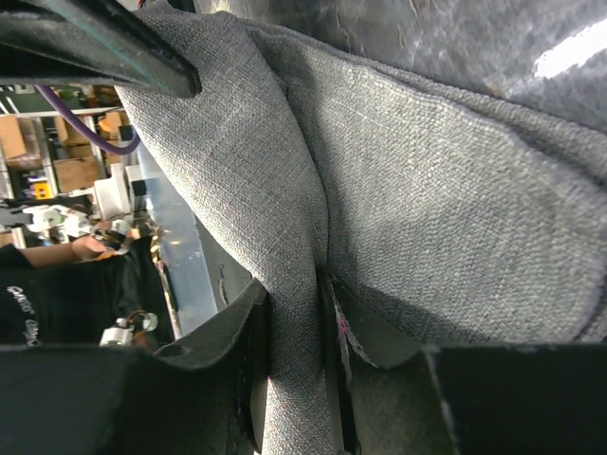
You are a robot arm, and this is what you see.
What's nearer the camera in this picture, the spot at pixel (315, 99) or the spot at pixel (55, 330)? Of the two, the spot at pixel (315, 99) and the spot at pixel (55, 330), the one nearest the camera is the spot at pixel (315, 99).
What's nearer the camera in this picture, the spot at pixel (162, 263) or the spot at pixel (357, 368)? Of the two, the spot at pixel (162, 263) and the spot at pixel (357, 368), the one nearest the camera is the spot at pixel (357, 368).
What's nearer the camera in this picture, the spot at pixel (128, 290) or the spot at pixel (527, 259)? Of the two, the spot at pixel (128, 290) and the spot at pixel (527, 259), the one nearest the camera is the spot at pixel (527, 259).
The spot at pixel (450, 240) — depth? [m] Along the camera's viewing axis, the spot at pixel (450, 240) is 0.092 m out.
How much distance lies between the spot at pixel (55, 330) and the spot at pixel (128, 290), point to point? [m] The Euclidean distance from the spot at pixel (55, 330) to the spot at pixel (128, 290) measures 0.183 m.
